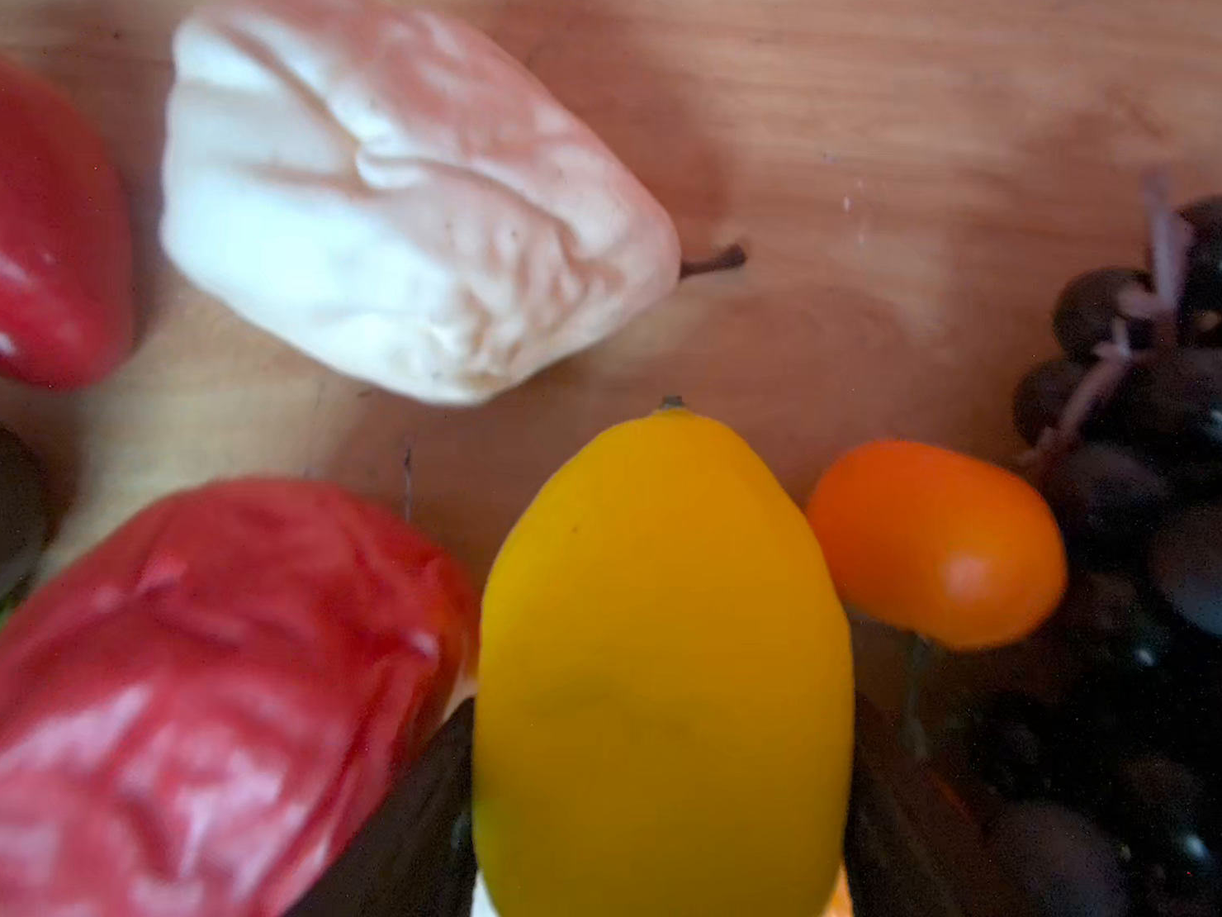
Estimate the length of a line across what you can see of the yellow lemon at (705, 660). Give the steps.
True size ≈ 5.3 cm
Edge pixels: (479, 660), (851, 660)
Apparent size = 851 - 479 = 372 px
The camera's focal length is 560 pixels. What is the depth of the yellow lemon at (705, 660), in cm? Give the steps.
Distance from the camera = focal length × true size / apparent size = 560 × 5.3 / 372 = 8.0 cm
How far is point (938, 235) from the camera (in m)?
0.134
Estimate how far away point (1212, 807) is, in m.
0.074
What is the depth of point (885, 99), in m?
0.139
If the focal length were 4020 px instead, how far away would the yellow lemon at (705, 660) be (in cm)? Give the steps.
Distance from the camera = focal length × true size / apparent size = 4020 × 5.3 / 372 = 57.3 cm
